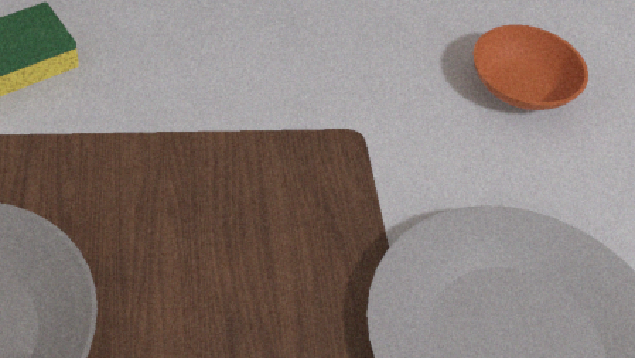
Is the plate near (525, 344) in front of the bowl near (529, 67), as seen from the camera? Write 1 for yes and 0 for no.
1

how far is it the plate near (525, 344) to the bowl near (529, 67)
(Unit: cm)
25.4cm

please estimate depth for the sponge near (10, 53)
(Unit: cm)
64.7cm

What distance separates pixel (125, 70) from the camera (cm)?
68.7cm

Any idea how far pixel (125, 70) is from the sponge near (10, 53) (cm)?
8.9cm

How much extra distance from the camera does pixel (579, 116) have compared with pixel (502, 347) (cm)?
14.0cm

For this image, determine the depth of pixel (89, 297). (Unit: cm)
53.5cm

